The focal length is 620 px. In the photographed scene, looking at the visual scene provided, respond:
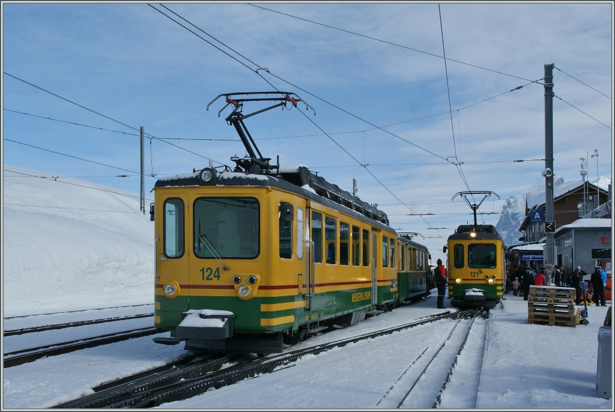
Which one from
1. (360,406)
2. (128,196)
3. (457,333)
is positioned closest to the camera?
(360,406)

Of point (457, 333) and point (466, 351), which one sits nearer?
point (466, 351)

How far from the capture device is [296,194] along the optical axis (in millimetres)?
10484

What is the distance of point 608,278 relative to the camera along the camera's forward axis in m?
25.0

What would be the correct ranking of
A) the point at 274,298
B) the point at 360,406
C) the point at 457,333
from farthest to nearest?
the point at 457,333, the point at 274,298, the point at 360,406

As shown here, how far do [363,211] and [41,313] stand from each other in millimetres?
10893

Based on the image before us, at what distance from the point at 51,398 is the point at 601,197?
61.8 m

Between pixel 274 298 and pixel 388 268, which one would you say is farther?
pixel 388 268

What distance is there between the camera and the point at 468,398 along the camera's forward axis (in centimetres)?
698

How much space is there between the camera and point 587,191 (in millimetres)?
57000

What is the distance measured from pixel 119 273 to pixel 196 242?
23126 millimetres

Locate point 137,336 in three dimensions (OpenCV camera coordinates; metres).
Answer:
(-3.45, 2.63, 12.61)

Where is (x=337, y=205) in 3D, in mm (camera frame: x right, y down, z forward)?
(639, -19, 13125)

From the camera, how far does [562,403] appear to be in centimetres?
664

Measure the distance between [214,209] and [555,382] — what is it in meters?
5.42

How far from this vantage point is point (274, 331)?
9.51 meters

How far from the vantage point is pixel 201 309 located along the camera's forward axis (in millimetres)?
9570

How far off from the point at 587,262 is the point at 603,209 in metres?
12.2

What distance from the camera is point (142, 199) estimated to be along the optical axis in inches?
1543

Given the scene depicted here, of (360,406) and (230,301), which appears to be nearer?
(360,406)

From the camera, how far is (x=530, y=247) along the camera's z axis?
42469 millimetres

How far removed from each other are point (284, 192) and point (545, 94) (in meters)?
12.9

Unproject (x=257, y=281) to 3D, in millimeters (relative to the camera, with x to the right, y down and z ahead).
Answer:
(-753, 1155, 9469)
